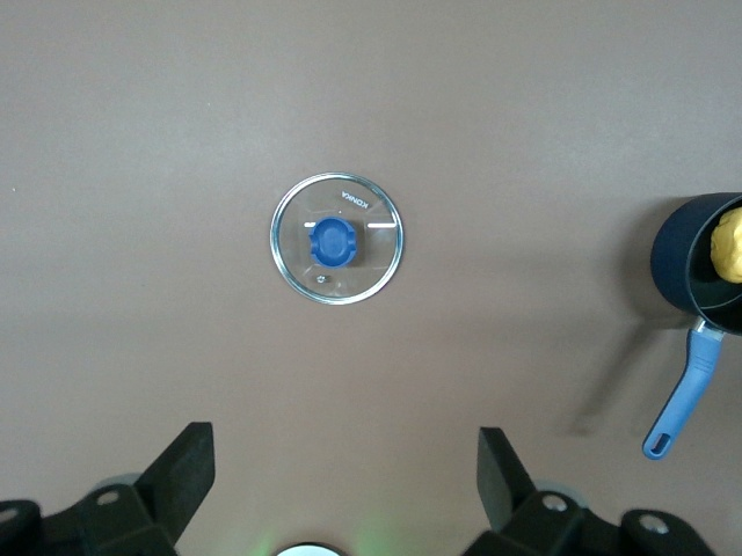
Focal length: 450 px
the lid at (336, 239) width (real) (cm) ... 17.3
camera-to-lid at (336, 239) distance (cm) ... 53.7
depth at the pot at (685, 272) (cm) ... 50.3
